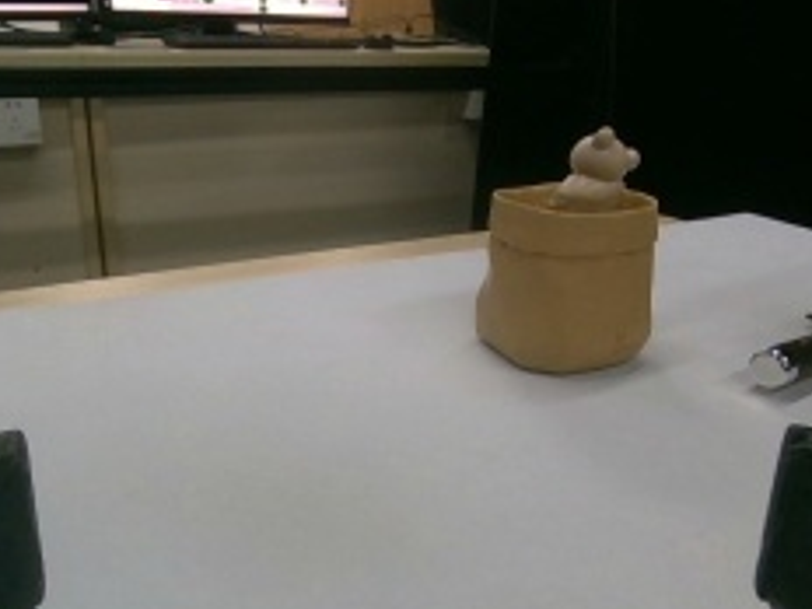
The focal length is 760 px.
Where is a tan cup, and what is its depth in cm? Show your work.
Location: (565, 292)
Edges: (489, 275), (650, 287)
Size in the image = sqrt((650 - 489)^2 + (287 - 275)^2) = 161 px
True size: about 7.5 cm
Distance from the camera = focal length * true size / size in the image = 760 * 7.5 / 161 = 35.4 cm
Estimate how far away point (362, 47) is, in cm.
152.1
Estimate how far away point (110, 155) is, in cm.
143.9
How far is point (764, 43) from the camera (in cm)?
99.7
